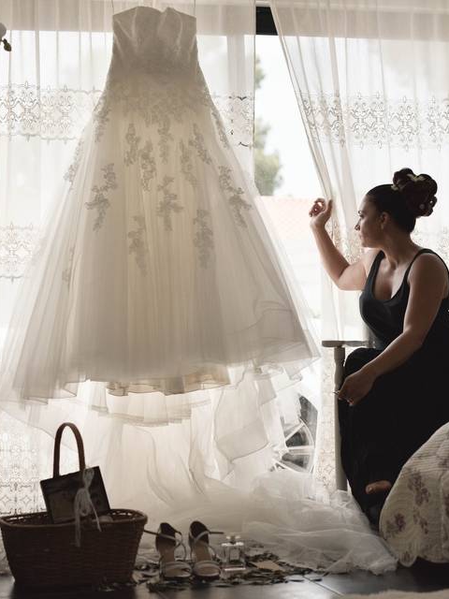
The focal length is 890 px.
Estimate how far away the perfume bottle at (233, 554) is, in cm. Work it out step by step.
Endpoints: (231, 535), (234, 573)
Actual span ~ 11.0 cm
Span in pixels = sqrt((234 - 231)**2 + (573 - 535)**2) = 38 px
Depth = focal length * actual span / span in pixels = 890 * 11.0 / 38 = 257.6 cm
